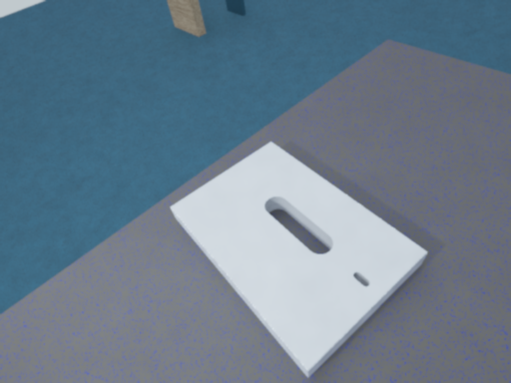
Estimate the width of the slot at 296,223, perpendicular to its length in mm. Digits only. 25
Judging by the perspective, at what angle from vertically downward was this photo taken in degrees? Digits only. 41
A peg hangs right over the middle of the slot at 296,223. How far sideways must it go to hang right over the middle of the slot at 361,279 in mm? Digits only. 82
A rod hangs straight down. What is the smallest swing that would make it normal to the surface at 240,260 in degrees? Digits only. 0
